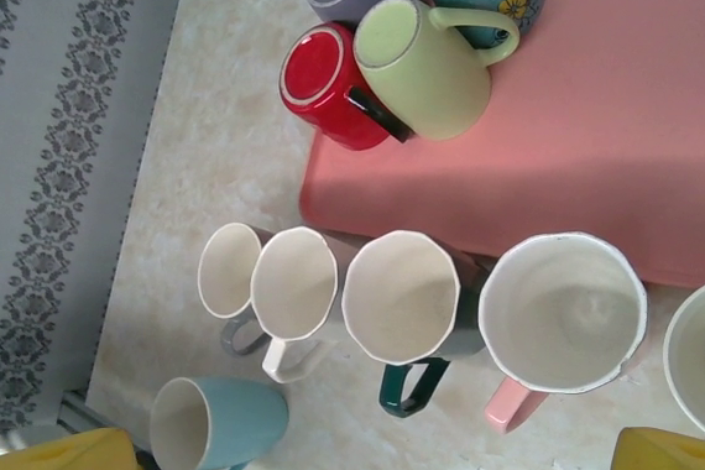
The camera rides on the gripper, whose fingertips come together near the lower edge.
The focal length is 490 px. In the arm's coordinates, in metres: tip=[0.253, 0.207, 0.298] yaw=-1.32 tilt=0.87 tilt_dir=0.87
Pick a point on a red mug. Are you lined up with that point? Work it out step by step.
Red mug: pixel (323, 87)
Where the gripper would land if lowered vertically: (614, 398)
Offset right in the image ~ -0.178 m
Offset up in the image ~ 0.248 m
Image right, in the arm's axes = (cos(yaw), sin(yaw)) = (cos(-1.32), sin(-1.32)) = (0.248, -0.969)
Image up, in the arm's axes = (-sin(yaw), cos(yaw)) = (0.969, 0.248)
Move = offset right * image right + offset up * image up = -0.178 * (0.248, -0.969) + 0.248 * (0.969, 0.248) = (0.196, 0.234) m
New position = tip + move = (0.253, 0.207) + (0.196, 0.234) = (0.449, 0.441) m
Distance to move = sqrt(0.196**2 + 0.234**2) = 0.305 m
Lined up (within 0.02 m)? 0.305 >= 0.02, so no
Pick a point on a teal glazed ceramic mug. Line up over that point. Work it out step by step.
Teal glazed ceramic mug: pixel (413, 288)
Where the gripper would land if lowered vertically: (614, 398)
Offset right in the image ~ -0.110 m
Offset up in the image ~ 0.076 m
Image right, in the arm's axes = (cos(yaw), sin(yaw)) = (cos(-1.32), sin(-1.32)) = (0.248, -0.969)
Image up, in the arm's axes = (-sin(yaw), cos(yaw)) = (0.969, 0.248)
Move = offset right * image right + offset up * image up = -0.110 * (0.248, -0.969) + 0.076 * (0.969, 0.248) = (0.046, 0.125) m
New position = tip + move = (0.253, 0.207) + (0.046, 0.125) = (0.299, 0.332) m
Distance to move = sqrt(0.046**2 + 0.125**2) = 0.133 m
Already lined up (within 0.02 m)? 0.133 >= 0.02, so no
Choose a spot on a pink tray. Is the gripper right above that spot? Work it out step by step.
Pink tray: pixel (620, 132)
Where the gripper would land if lowered vertically: (614, 398)
Offset right in the image ~ 0.024 m
Offset up in the image ~ 0.186 m
Image right, in the arm's axes = (cos(yaw), sin(yaw)) = (cos(-1.32), sin(-1.32)) = (0.248, -0.969)
Image up, in the arm's axes = (-sin(yaw), cos(yaw)) = (0.969, 0.248)
Move = offset right * image right + offset up * image up = 0.024 * (0.248, -0.969) + 0.186 * (0.969, 0.248) = (0.186, 0.023) m
New position = tip + move = (0.253, 0.207) + (0.186, 0.023) = (0.439, 0.230) m
Distance to move = sqrt(0.186**2 + 0.023**2) = 0.187 m
Lined up (within 0.02 m)? 0.187 >= 0.02, so no
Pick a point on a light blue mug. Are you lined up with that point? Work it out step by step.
Light blue mug: pixel (213, 423)
Where the gripper would land if lowered vertically: (614, 398)
Offset right in the image ~ -0.281 m
Offset up in the image ~ -0.022 m
Image right, in the arm's axes = (cos(yaw), sin(yaw)) = (cos(-1.32), sin(-1.32)) = (0.248, -0.969)
Image up, in the arm's axes = (-sin(yaw), cos(yaw)) = (0.969, 0.248)
Move = offset right * image right + offset up * image up = -0.281 * (0.248, -0.969) + (-0.022) * (0.969, 0.248) = (-0.091, 0.267) m
New position = tip + move = (0.253, 0.207) + (-0.091, 0.267) = (0.162, 0.474) m
Distance to move = sqrt((-0.091)**2 + 0.267**2) = 0.282 m
Lined up (within 0.02 m)? 0.282 >= 0.02, so no
